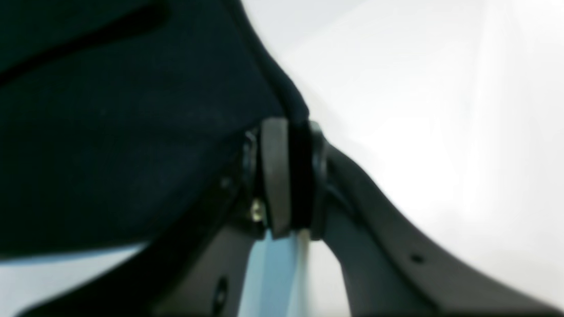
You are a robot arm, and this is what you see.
> How far does the camera sit from the spot at pixel (506, 266)?
111 millimetres.
> In this picture, how far from the camera is the spot at pixel (498, 204)?
115 millimetres.
> Where along the depth axis is the spot at pixel (489, 162), counting from the camera?
117 millimetres.
> What's the distance from my viewpoint to the spot at pixel (535, 281)?
111 millimetres.
> What's the depth to the spot at pixel (548, 220)?
115 millimetres.
> Find the distance between the spot at pixel (549, 272) and the camera.
112 millimetres.
> depth of the spot at pixel (302, 38)
122 millimetres.
